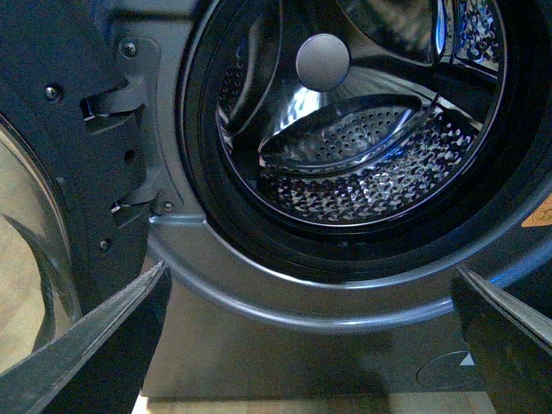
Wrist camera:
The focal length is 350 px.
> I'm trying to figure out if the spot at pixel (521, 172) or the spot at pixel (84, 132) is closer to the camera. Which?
spot at pixel (84, 132)
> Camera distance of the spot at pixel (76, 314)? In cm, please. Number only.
20.7
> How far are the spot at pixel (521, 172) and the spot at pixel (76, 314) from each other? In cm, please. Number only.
42.8
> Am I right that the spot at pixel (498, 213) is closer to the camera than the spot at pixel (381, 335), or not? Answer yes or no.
Yes
